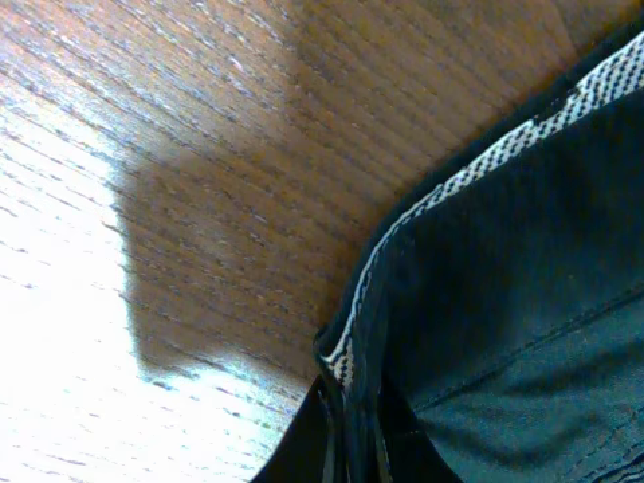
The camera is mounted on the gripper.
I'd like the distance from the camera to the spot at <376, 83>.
78 millimeters.
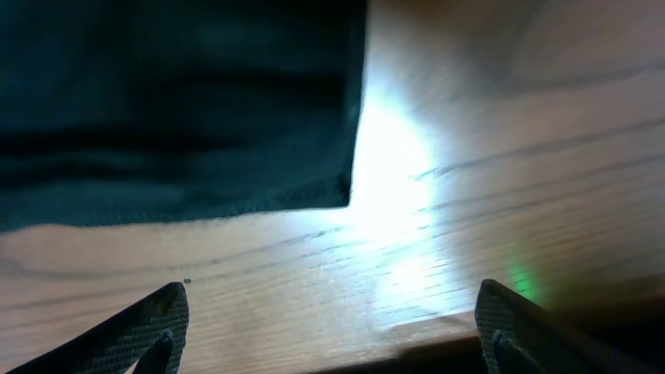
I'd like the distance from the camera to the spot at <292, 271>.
169 millimeters.
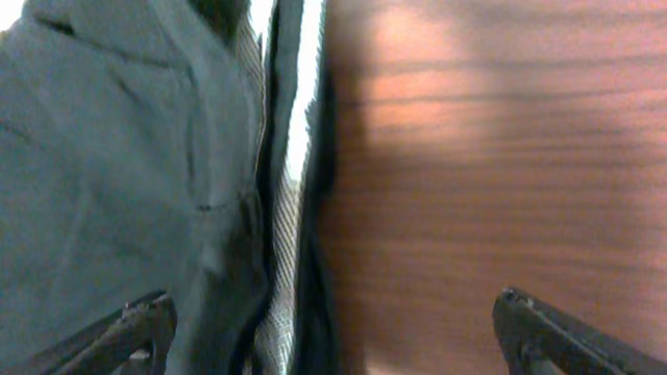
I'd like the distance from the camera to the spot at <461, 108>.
131 millimeters.
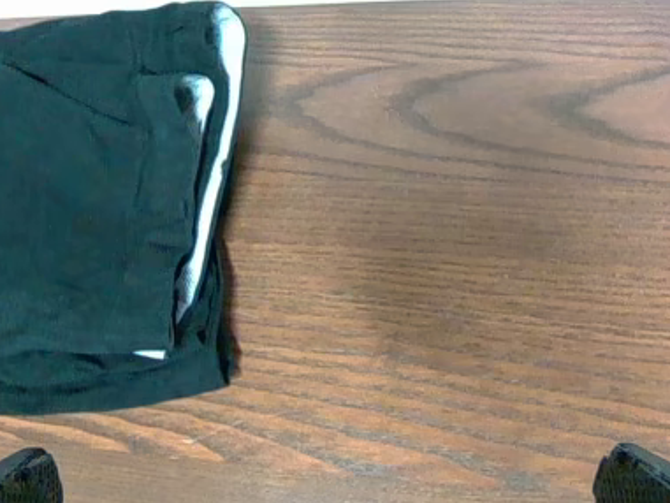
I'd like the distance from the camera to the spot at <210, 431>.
341 millimeters.
